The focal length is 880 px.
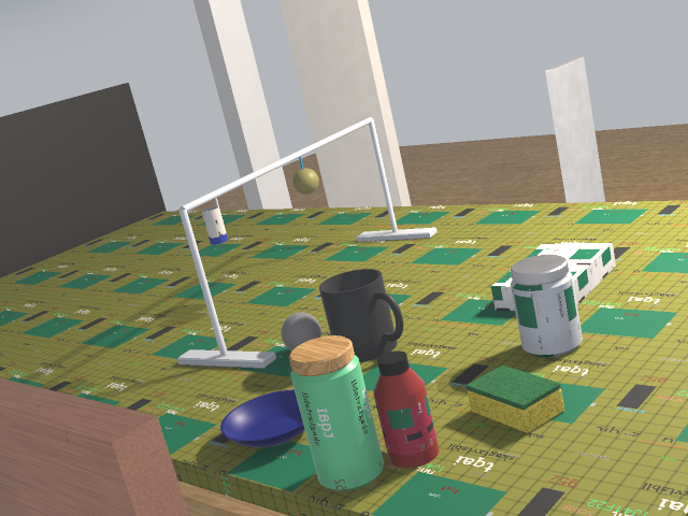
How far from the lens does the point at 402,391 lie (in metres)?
0.85

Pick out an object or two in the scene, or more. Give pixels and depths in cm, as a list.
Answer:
- mug (362, 312): 113.4 cm
- ball (305, 181): 142.0 cm
- jar (335, 413): 83.0 cm
- sponge (515, 398): 89.3 cm

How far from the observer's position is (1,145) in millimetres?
2133

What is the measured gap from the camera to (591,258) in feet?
4.00

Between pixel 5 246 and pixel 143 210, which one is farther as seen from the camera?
pixel 143 210

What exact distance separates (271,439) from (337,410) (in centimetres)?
15.0

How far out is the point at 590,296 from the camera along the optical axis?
46.83 inches

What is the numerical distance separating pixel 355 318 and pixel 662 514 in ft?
1.64

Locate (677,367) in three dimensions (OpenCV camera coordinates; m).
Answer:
(0.358, 0.117, 0.947)

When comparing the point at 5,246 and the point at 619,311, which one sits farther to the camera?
the point at 5,246

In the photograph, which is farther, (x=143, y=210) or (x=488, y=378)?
(x=143, y=210)

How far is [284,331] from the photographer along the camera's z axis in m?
1.21

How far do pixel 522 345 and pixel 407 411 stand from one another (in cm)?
25.8

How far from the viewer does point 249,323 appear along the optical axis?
1403mm

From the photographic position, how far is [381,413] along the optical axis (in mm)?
871

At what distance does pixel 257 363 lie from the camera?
1.21 m

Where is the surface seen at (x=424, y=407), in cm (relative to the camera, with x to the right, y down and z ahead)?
(7.9, 14.7, 86.7)

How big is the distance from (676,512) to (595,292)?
0.51 metres
